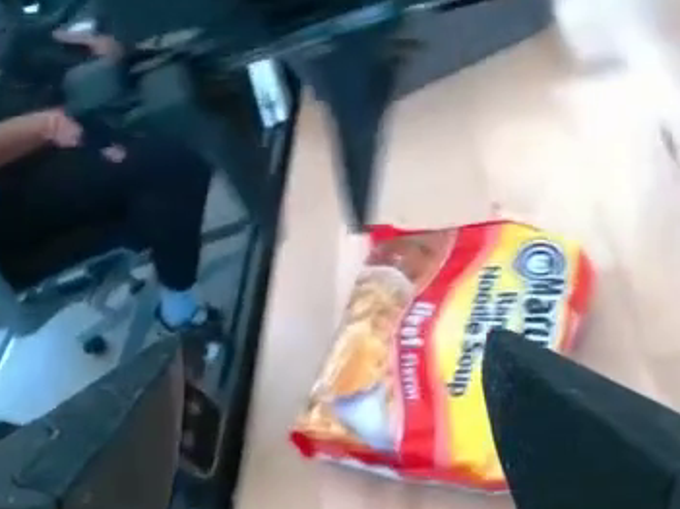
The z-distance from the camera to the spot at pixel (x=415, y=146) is 433 millimetres.
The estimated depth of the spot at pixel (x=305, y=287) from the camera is 383 millimetres.
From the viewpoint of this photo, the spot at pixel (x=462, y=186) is 383 millimetres away.
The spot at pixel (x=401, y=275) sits 310 millimetres from the camera.
